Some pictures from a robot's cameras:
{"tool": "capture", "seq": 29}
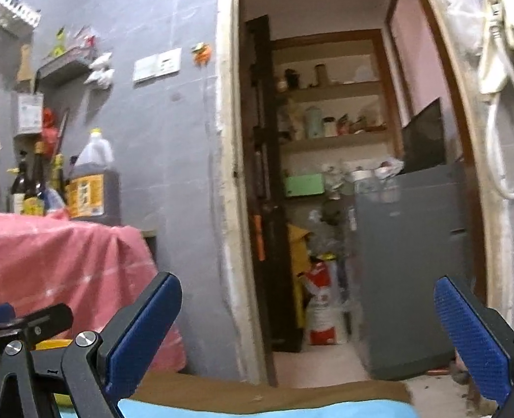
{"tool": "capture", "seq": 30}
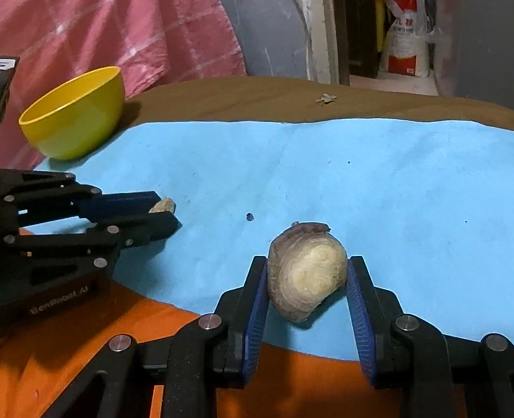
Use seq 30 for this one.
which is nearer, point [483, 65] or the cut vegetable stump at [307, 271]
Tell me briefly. The cut vegetable stump at [307, 271] is in front.
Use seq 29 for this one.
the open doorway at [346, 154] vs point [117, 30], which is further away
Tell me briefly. I think the open doorway at [346, 154].
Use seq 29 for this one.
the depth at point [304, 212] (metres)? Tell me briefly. About 1.79 m.
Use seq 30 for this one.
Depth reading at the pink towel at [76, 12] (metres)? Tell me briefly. Approximately 0.31 m.
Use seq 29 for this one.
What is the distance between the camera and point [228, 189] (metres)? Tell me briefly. Point [228, 189] sits about 0.78 m away.
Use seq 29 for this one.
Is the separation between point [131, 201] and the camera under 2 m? Yes.
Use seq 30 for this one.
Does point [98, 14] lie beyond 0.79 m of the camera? No.
